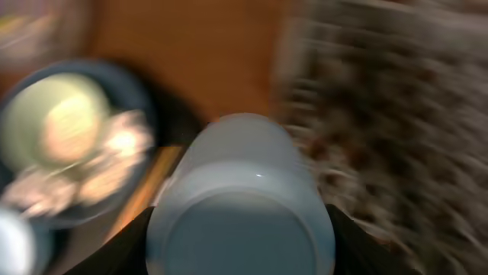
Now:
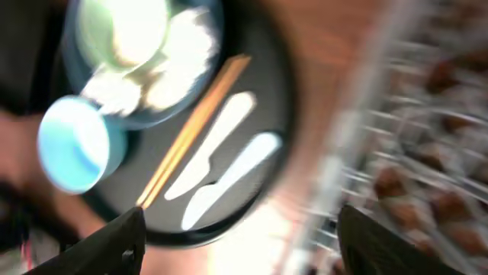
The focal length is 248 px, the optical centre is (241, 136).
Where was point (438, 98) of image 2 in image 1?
[319, 163]
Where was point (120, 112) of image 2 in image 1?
[49, 212]
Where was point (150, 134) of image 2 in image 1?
[82, 230]
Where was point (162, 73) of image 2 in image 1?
[95, 167]
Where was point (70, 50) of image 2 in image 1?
out of view
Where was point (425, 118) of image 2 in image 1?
[315, 178]
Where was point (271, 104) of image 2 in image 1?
hidden
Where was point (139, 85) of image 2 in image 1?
[72, 182]
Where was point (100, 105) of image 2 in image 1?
[24, 208]
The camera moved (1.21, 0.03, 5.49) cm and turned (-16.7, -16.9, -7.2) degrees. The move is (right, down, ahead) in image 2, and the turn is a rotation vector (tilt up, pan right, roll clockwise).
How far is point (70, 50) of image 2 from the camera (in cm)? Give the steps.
Same point in image 1: out of view, so can't triangulate
Depth ≈ 30.5 cm
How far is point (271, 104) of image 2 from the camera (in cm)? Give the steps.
Same point in image 1: hidden, so can't triangulate
Depth ≈ 27.6 cm
